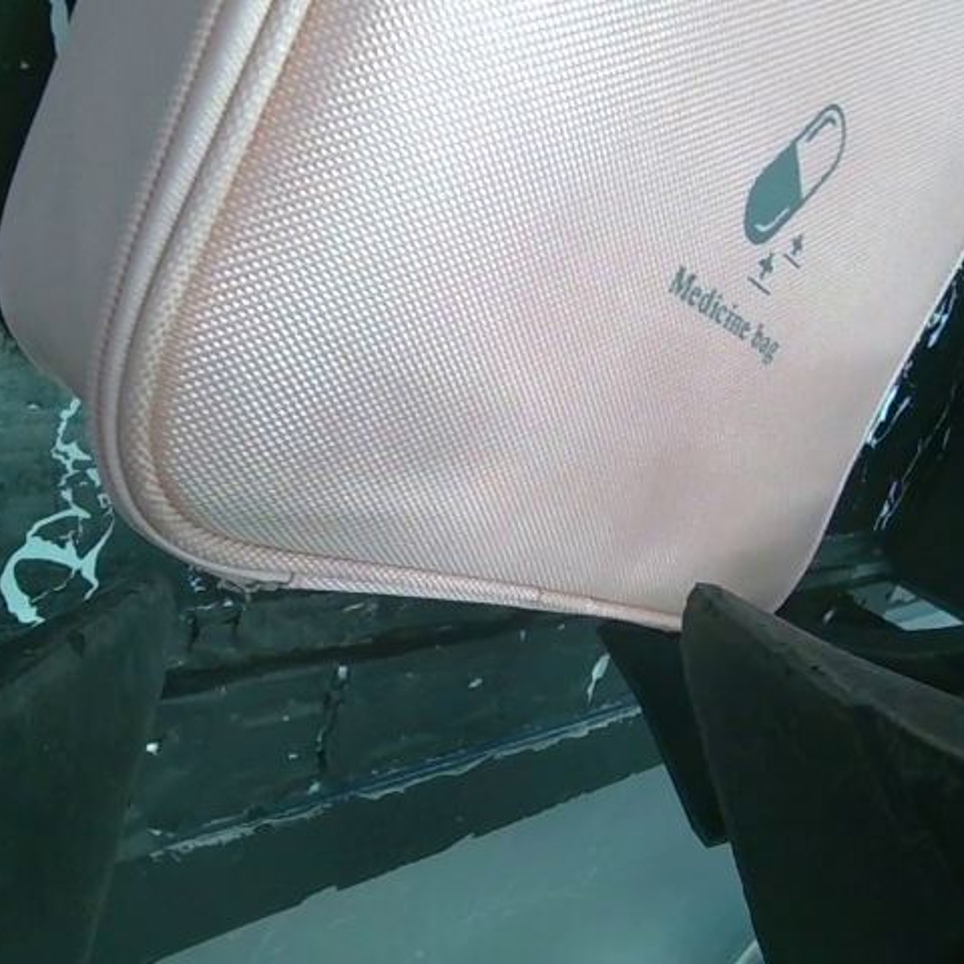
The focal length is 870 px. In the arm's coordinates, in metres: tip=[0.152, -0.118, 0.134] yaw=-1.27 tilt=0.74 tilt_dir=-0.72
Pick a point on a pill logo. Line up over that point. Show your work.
Pill logo: pixel (798, 171)
Going straight down, the gripper lands at: (345, 533)
Gap right in the picture ~ 0.119 m
Gap up in the picture ~ 0.055 m
Picture right, in the arm's axes = (cos(yaw), sin(yaw)) = (cos(-1.27), sin(-1.27)) = (0.296, -0.955)
Picture up, in the arm's axes = (-sin(yaw), cos(yaw)) = (0.955, 0.296)
Move = gap right * picture right + gap up * picture up = 0.119 * (0.296, -0.955) + 0.055 * (0.955, 0.296) = (0.088, -0.097) m
Goal = tip + move = (0.152, -0.118) + (0.088, -0.097) = (0.240, -0.215) m
Length of the move = sqrt(0.088**2 + (-0.097)**2) = 0.131 m
Lined up before the move (within 0.02 m)? 0.131 >= 0.02, so no
